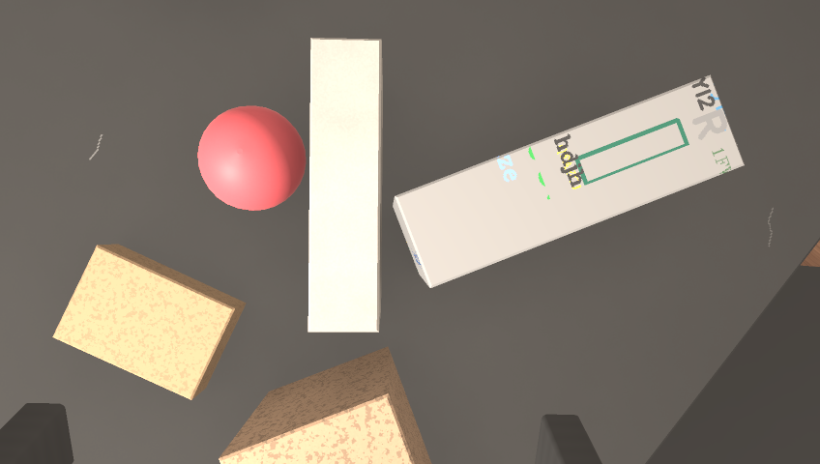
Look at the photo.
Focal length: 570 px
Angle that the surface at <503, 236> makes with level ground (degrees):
0 degrees
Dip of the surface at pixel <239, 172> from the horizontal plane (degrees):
23 degrees
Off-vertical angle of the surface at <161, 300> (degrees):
90 degrees
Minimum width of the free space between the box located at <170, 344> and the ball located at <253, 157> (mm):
38mm
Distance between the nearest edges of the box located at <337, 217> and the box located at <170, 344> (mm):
36mm
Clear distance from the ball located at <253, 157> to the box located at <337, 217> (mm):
8mm
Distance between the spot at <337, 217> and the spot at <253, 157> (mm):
47mm
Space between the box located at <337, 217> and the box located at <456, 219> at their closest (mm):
5mm
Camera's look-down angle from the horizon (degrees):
88 degrees
